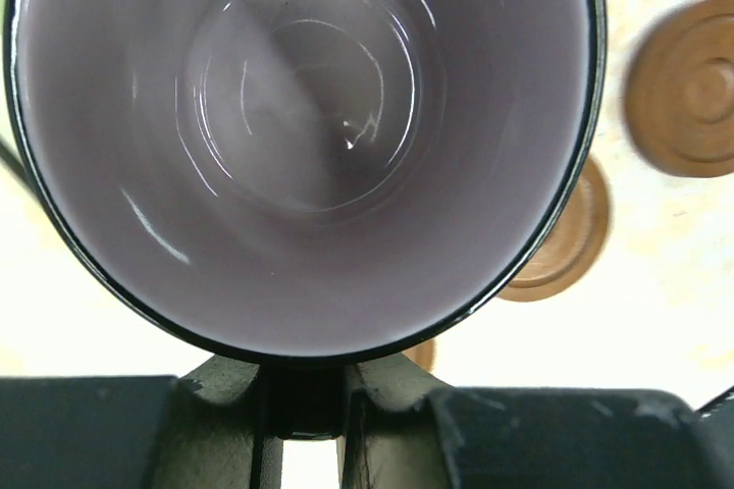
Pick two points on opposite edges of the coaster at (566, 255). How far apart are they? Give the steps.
Actual size ≈ 8.7 cm
Edge pixels: (531, 300), (606, 187)
Size in the image = √((606 - 531)² + (300 - 187)²) = 136 px
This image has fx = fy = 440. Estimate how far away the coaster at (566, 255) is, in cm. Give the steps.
Distance from the camera = focal length · actual size / size in the image = 440 · 8.7 / 136 = 28.1 cm
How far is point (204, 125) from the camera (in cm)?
12.9
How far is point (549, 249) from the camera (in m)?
0.291
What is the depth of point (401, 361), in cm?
8.8
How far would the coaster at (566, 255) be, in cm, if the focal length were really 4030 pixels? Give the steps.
Distance from the camera = focal length · actual size / size in the image = 4030 · 8.7 / 136 = 257.8 cm
